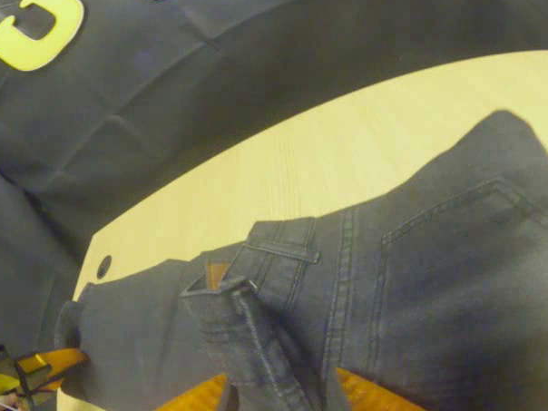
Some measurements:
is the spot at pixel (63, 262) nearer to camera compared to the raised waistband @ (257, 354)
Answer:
No.
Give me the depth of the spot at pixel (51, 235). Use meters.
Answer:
0.828m.
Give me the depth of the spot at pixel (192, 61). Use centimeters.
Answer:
49.3cm.
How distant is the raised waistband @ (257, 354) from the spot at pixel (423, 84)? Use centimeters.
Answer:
42.0cm.
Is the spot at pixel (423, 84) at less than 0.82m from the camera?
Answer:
Yes.
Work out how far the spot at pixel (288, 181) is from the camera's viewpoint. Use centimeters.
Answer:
34.0cm.
